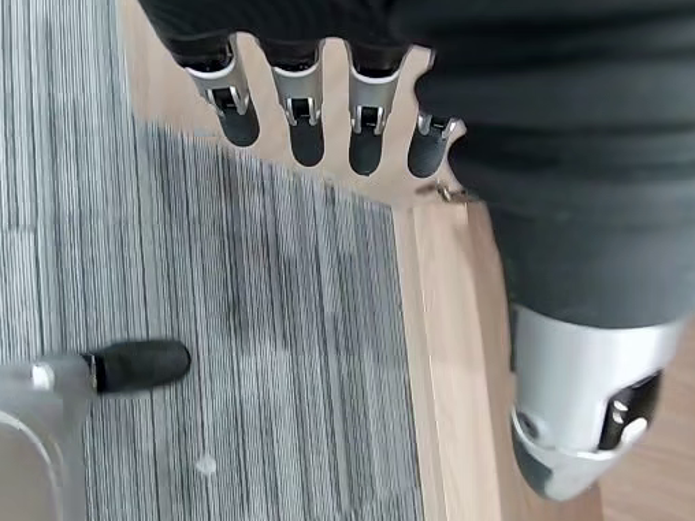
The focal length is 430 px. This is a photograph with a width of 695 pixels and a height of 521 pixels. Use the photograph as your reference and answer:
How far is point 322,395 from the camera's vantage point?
2.122ft

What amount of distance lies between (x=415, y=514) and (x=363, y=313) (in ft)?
1.11

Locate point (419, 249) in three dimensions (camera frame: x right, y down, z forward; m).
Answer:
(0.111, -0.017, 0.671)

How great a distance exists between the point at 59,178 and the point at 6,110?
3.81 inches

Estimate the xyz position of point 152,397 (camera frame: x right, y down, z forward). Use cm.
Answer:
(-25.2, 17.7, 54.4)

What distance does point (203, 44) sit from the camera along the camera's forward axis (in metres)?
0.10

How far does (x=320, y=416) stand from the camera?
64.2cm

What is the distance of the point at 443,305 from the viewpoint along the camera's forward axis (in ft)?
2.20

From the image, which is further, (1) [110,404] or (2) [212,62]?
(1) [110,404]

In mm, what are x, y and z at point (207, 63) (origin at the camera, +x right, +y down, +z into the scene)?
(-39, -55, 119)

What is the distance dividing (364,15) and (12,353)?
0.59m

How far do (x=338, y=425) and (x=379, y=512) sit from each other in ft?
0.51

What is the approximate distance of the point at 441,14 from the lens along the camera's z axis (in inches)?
1.99

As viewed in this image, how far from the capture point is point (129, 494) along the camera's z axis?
522mm

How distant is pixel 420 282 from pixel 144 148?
437mm

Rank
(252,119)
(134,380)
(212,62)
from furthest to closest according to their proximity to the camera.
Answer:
(134,380) → (252,119) → (212,62)

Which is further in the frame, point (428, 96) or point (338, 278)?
point (338, 278)

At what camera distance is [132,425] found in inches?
20.85

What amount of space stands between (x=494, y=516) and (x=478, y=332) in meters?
0.28

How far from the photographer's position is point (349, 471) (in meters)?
0.66

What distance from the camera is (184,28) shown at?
0.253 ft

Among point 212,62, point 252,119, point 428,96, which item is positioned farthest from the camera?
point 252,119

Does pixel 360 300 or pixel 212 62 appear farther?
pixel 360 300
